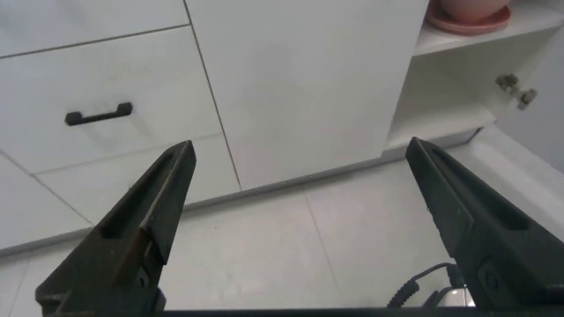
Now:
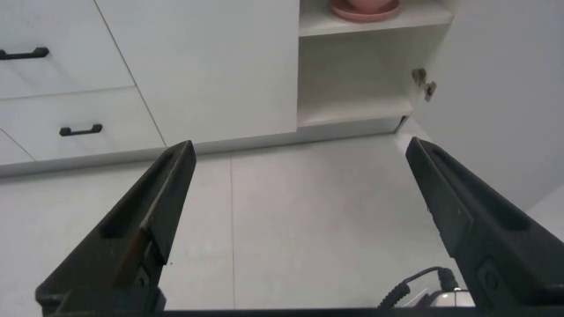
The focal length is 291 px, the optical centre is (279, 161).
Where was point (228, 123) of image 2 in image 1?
[314, 158]
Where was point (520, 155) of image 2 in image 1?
out of view
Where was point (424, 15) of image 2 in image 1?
[533, 19]
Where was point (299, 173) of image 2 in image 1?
[382, 200]
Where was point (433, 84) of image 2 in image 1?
[531, 91]
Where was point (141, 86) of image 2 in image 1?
[230, 132]
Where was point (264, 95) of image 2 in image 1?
[359, 124]
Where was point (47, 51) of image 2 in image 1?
[130, 107]
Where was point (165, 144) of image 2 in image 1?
[240, 188]
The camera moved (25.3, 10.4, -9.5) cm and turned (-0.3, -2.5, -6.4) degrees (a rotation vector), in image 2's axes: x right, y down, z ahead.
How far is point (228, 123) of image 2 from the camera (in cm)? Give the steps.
Same point in image 1: (314, 158)
Lens distortion: small
Corrected for the turn = (314, 158) rotated by (0.3, 2.5, 6.4) degrees = (327, 161)
Parallax in x = 327 - 228 = 99 px
Pixels from centre = 327 - 279 = 48 px
Depth = (focal length · move right - pixels from centre · move ahead) / parallax = (291 · 25.3 - 48 · (-9.5)) / 99 = (7362.3 - (-456)) / 99 = 7818.3 / 99 = 79.0 cm
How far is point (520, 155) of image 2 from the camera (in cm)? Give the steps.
Same point in image 1: out of view, so can't triangulate
Estimated depth ≈ 57.3 cm
